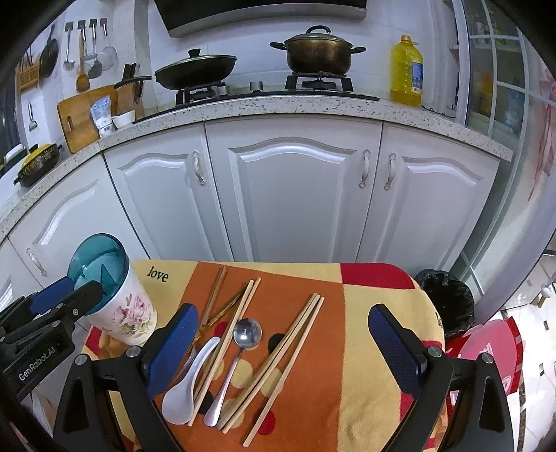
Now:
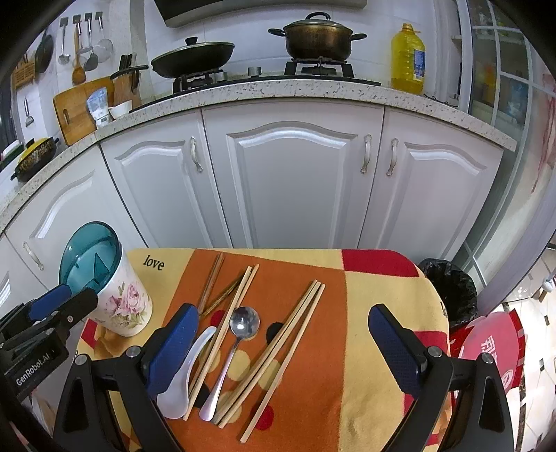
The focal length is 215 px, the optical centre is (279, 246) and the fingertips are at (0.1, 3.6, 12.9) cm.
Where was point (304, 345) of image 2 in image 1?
[305, 355]
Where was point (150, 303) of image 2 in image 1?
[155, 313]
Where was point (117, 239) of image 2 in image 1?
[124, 252]
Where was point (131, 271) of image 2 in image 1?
[137, 282]
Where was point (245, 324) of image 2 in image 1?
[248, 335]
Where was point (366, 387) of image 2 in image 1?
[364, 393]
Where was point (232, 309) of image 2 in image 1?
[235, 321]
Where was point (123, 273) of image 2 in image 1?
[130, 285]
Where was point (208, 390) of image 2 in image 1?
[212, 397]
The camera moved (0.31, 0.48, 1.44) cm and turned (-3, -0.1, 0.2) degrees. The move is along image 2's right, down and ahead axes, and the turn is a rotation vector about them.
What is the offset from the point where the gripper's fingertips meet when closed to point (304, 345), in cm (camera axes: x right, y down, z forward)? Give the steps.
In image 1: (305, 355)
Lens distortion: too large to triangulate
Estimated depth ~ 24.7 cm
Right of the camera ~ 3.1 cm
Down from the camera ~ 12.4 cm
From the fingertips = (right, down, depth) - fingertips = (3.1, 12.4, 24.7) - (0.1, 3.6, 12.9) = (3.0, 8.8, 11.8) cm
Is that point where the fingertips would close? no
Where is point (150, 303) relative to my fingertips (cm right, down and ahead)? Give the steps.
In image 1: (155, 313)
Lens distortion: too large to triangulate
Estimated depth ~ 28.7 cm
Right of the camera ~ -20.5 cm
Down from the camera ~ 9.0 cm
From the fingertips = (right, down, depth) - fingertips = (-20.5, 9.0, 28.7) - (0.1, 3.6, 12.9) = (-20.6, 5.4, 15.8) cm
Is that point where the fingertips would close? no
